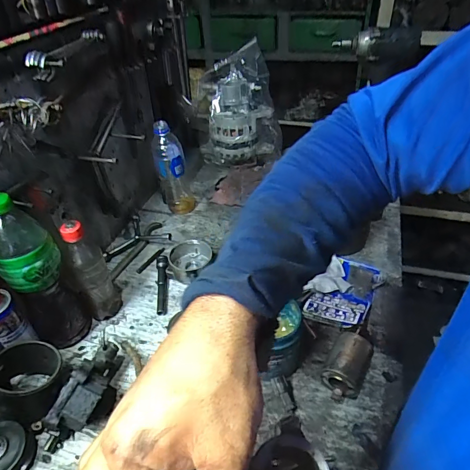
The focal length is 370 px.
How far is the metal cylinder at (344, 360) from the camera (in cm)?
52.3
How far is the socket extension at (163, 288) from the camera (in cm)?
67.5
